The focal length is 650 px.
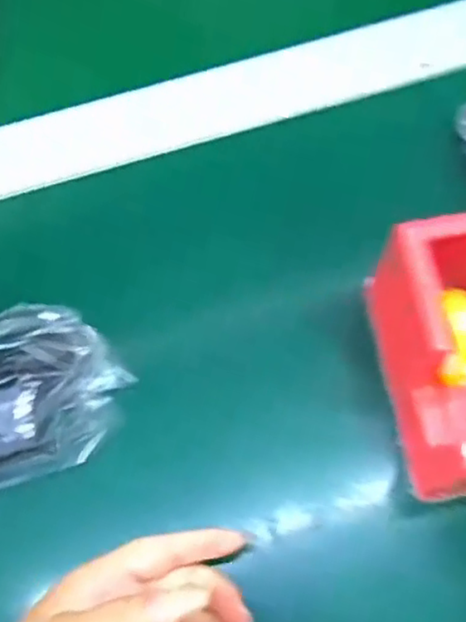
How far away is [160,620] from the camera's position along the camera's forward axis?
0.243 meters

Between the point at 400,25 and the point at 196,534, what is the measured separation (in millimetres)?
361

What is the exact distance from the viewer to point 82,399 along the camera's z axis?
1.137 ft

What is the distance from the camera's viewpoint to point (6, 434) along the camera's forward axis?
0.327m

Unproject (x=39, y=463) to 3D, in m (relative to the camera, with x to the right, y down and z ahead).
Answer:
(-0.102, 0.081, 0.334)

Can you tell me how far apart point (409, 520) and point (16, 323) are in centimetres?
24.0

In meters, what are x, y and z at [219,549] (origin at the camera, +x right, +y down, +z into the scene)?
(-0.007, 0.116, 0.301)

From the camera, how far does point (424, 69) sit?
465 millimetres

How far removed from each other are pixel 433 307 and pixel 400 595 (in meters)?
0.164

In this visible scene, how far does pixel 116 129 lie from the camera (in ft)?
1.418

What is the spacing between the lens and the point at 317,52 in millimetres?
468

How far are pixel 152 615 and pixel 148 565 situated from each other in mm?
44

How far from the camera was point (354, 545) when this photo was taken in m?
0.358

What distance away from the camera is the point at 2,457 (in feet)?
1.072

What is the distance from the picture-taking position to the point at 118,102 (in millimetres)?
435

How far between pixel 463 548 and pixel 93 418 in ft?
0.710

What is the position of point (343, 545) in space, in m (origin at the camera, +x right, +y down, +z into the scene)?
(0.064, 0.136, 0.359)
